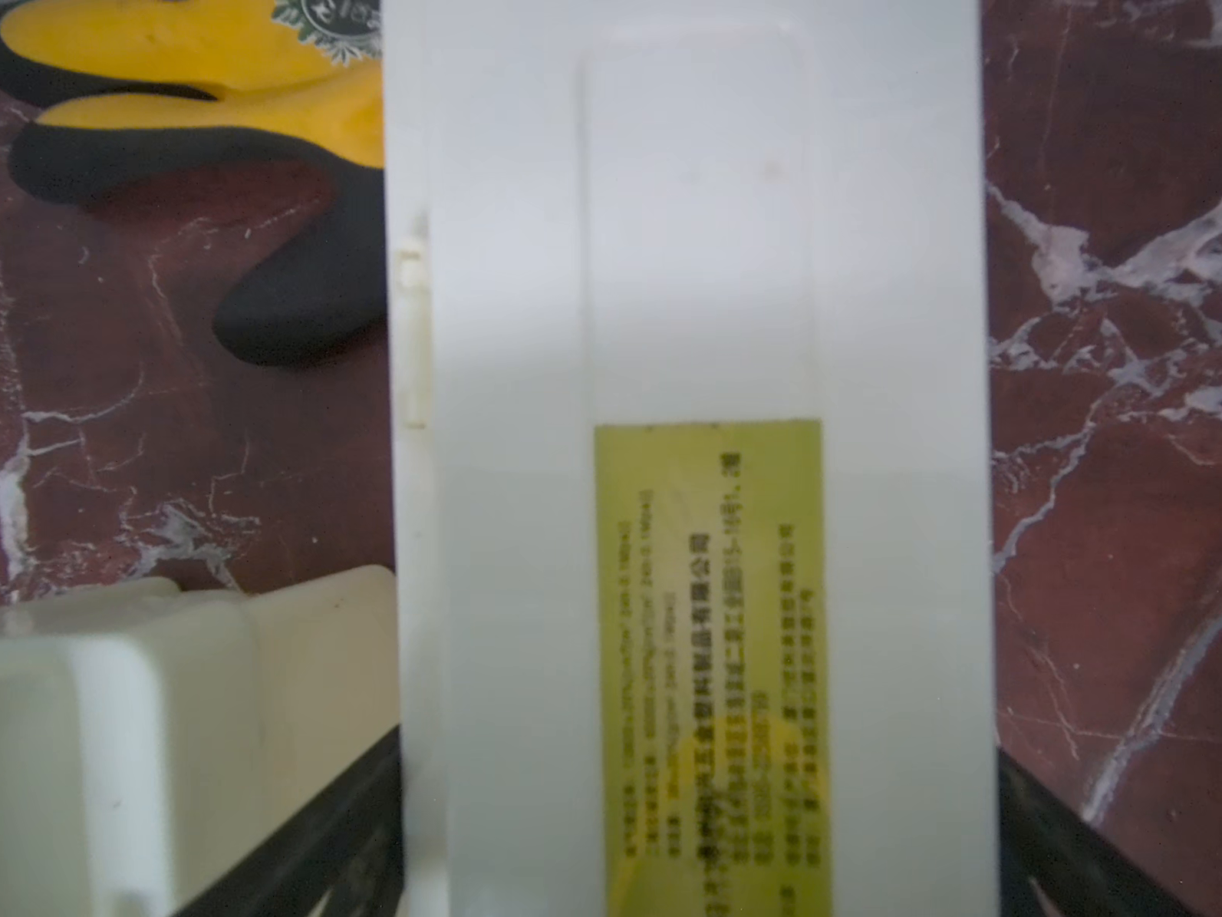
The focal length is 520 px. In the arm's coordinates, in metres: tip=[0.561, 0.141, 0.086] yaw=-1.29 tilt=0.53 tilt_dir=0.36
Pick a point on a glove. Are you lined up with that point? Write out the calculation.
Glove: at (192, 63)
Going straight down, the gripper lands at: (682, 748)
Error right in the image ≈ -0.143 m
Error up in the image ≈ 0.156 m
Image right, in the arm's axes = (cos(yaw), sin(yaw)) = (cos(-1.29), sin(-1.29)) = (0.277, -0.961)
Image up, in the arm's axes = (-sin(yaw), cos(yaw)) = (0.961, 0.277)
Move = error right * image right + error up * image up = -0.143 * (0.277, -0.961) + 0.156 * (0.961, 0.277) = (0.110, 0.181) m
Target = tip + move = (0.561, 0.141) + (0.110, 0.181) = (0.671, 0.322) m
Length of the move = sqrt(0.110^2 + 0.181^2) = 0.212 m
Lined up (within 0.02 m)? 0.212 >= 0.02, so no
